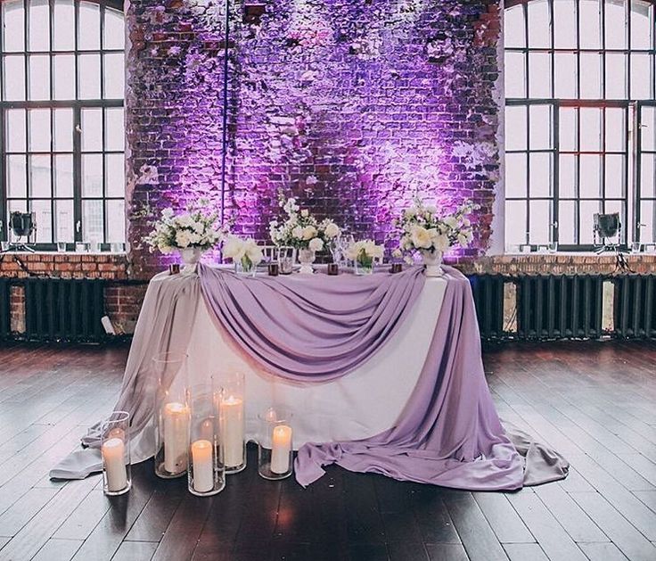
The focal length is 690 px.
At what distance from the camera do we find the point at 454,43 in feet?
21.3

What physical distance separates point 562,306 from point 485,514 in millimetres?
4174

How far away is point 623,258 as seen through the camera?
22.3 feet

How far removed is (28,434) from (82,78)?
4.53m

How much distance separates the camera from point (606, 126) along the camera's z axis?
725 centimetres

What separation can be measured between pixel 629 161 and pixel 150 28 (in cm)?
504

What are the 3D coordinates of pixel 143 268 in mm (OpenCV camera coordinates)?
(-1806, -113, 6723)

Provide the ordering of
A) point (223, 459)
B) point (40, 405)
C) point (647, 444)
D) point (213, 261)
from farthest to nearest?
point (213, 261), point (40, 405), point (647, 444), point (223, 459)

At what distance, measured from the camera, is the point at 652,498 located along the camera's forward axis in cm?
308

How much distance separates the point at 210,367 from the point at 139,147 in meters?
3.52

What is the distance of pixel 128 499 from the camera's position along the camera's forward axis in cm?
306

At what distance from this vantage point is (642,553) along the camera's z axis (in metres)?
2.57

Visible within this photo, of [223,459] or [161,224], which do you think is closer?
[223,459]

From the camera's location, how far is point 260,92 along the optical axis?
648 cm

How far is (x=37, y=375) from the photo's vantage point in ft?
17.6

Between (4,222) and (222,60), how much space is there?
2986 millimetres

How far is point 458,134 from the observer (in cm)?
654

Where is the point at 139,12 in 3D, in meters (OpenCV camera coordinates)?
(-1.80, -2.56, 6.58)

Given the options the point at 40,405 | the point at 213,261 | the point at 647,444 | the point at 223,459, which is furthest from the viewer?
the point at 213,261

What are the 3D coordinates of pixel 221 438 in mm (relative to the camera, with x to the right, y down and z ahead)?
(-507, 751, 3277)

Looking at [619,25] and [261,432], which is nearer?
[261,432]

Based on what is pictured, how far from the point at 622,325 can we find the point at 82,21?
631cm

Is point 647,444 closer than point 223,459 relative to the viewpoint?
No
